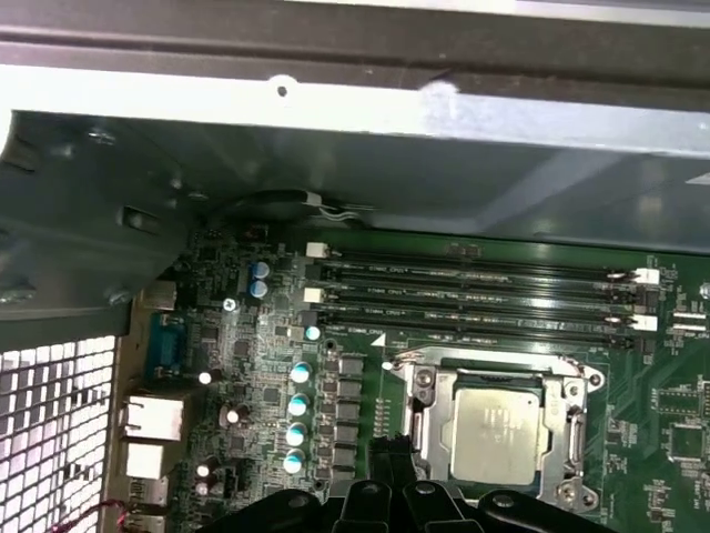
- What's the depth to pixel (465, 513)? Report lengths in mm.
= 103
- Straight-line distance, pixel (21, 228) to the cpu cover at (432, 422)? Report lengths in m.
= 0.171
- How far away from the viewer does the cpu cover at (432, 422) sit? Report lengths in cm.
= 20.1
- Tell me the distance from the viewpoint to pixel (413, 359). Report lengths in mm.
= 207
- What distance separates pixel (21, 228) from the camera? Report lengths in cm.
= 9.0
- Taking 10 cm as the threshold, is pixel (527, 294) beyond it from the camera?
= yes
